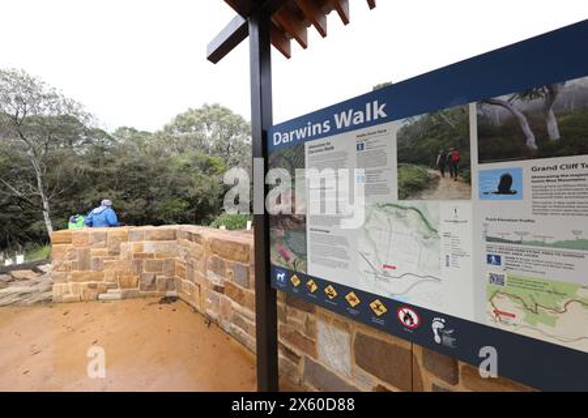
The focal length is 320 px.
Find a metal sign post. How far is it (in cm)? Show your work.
Position in the image: (261, 218)
Opposite edges: (259, 12), (267, 391)
Apparent size = sqrt((267 - 259)^2 + (391 - 12)^2) = 379 px
Physical size ≈ 234.9 cm
Depth = focal length * physical size / apparent size = 320 * 234.9 / 379 = 198.3 cm
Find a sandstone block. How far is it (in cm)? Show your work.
Position in the image: (489, 383)
Opposite edges: (461, 376), (533, 389)
Apparent size = sqrt((533 - 461)^2 + (389 - 376)^2) = 73 px
Physical size ≈ 29.3 cm
Depth = focal length * physical size / apparent size = 320 * 29.3 / 73 = 128.4 cm
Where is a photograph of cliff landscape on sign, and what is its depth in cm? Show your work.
Position in the image: (289, 221)
Opposite edges: (289, 146), (289, 268)
Apparent size = 268 - 146 = 122 px
Physical size ≈ 70.7 cm
Depth = focal length * physical size / apparent size = 320 * 70.7 / 122 = 185.4 cm
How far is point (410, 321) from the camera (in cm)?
137.1
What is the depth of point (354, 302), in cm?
156.6
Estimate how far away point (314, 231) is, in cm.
173.6
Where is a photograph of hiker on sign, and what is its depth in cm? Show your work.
Position in the image: (435, 156)
Opposite edges: (429, 199), (442, 110)
Apparent size = sqrt((442 - 429)^2 + (199 - 110)^2) = 90 px
Physical size ≈ 35.1 cm
Depth = focal length * physical size / apparent size = 320 * 35.1 / 90 = 124.8 cm
